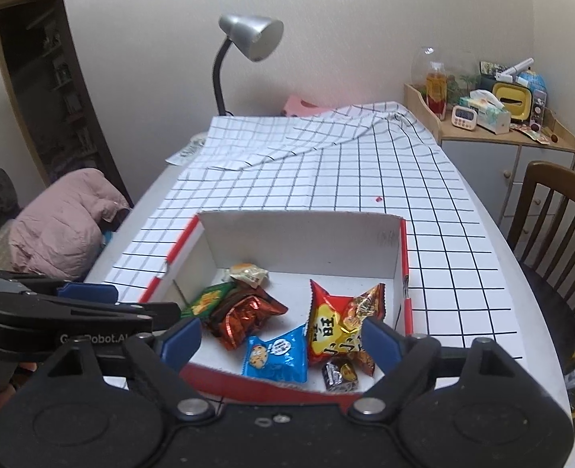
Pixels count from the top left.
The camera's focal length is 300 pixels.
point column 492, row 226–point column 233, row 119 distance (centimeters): 78.7
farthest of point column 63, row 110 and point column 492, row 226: point column 63, row 110
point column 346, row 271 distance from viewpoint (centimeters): 41.5
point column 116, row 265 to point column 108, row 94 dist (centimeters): 90.6
